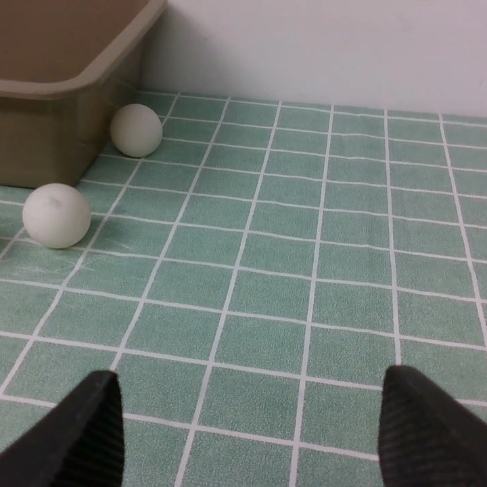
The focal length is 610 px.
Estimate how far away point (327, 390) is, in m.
0.293
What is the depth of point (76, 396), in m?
0.102
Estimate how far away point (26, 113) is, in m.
0.377
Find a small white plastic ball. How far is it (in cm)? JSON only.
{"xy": [55, 212], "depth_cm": 35.7}
